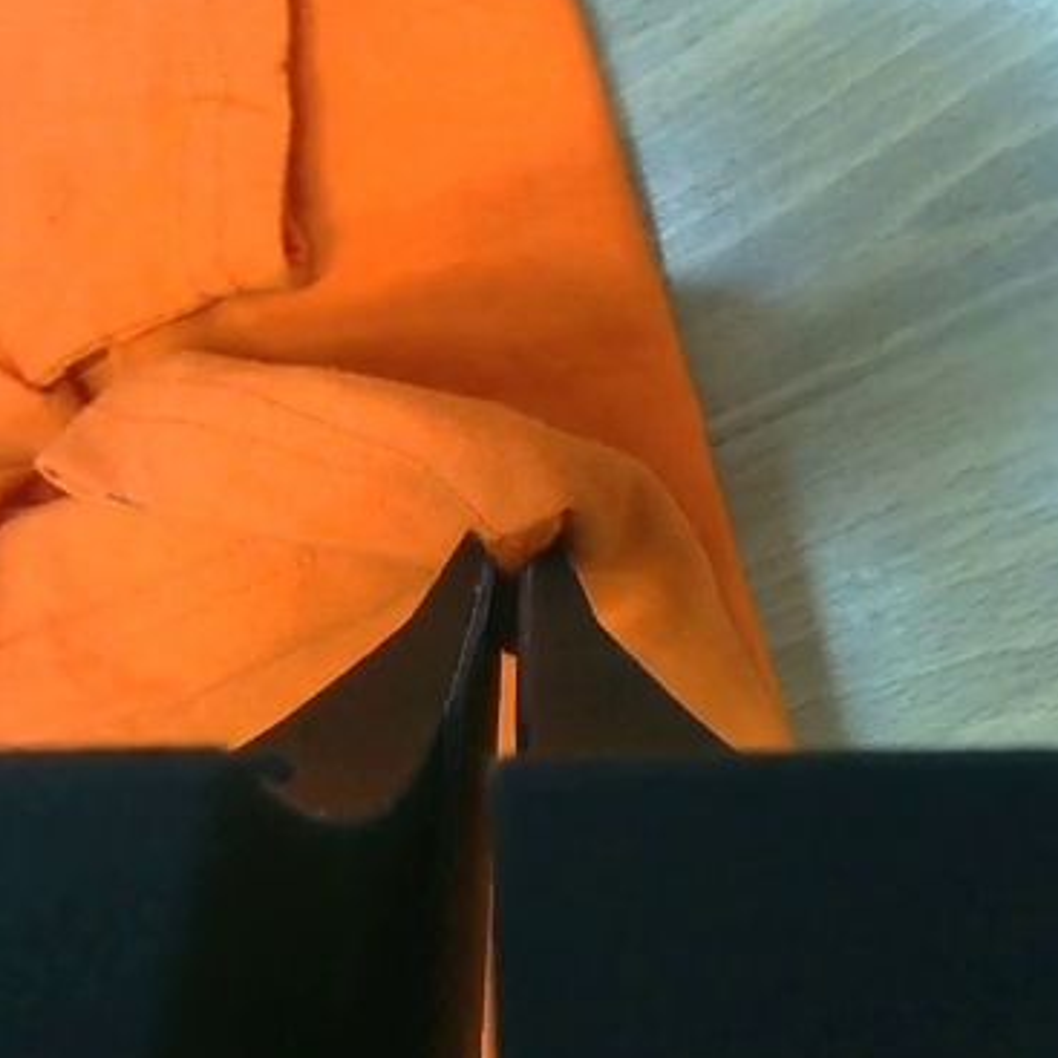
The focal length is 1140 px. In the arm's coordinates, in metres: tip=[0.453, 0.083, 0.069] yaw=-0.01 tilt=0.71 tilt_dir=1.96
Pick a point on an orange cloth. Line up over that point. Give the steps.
Orange cloth: at (131, 197)
Going straight down, the gripper lands at: (611, 460)
Error right in the image ≈ -0.085 m
Error up in the image ≈ 0.045 m
Image right, in the arm's axes = (cos(yaw), sin(yaw)) = (cos(-0.01), sin(-0.01)) = (1.000, -0.010)
Image up, in the arm's axes = (-sin(yaw), cos(yaw)) = (0.010, 1.000)
Move = error right × image right + error up × image up = -0.085 × (1.000, -0.010) + 0.045 × (0.010, 1.000) = (-0.085, 0.046) m
Goal = tip + move = (0.453, 0.083) + (-0.085, 0.046) = (0.368, 0.129) m
Distance to move = √((-0.085)² + 0.046²) = 0.097 m
Already lined up (within 0.02 m)? 0.097 ≥ 0.02, so no
